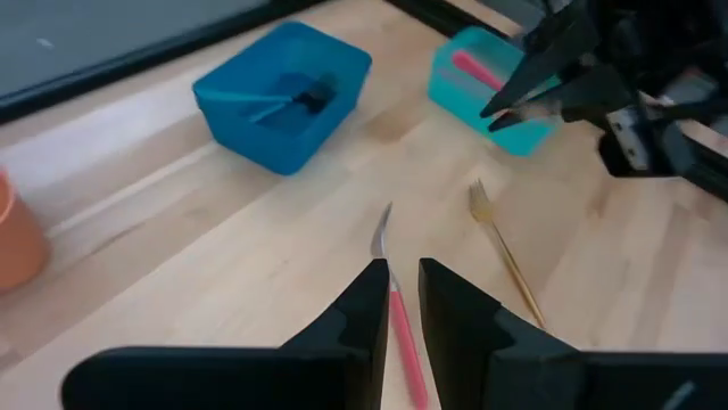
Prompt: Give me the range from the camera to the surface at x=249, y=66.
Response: 42.9 cm.

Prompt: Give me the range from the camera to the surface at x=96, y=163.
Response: 37.1 cm.

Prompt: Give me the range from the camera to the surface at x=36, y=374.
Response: 26.3 cm.

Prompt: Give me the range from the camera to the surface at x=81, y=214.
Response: 33.7 cm.

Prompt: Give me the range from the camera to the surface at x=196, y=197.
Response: 37.0 cm.

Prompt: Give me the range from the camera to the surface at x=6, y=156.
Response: 35.7 cm.

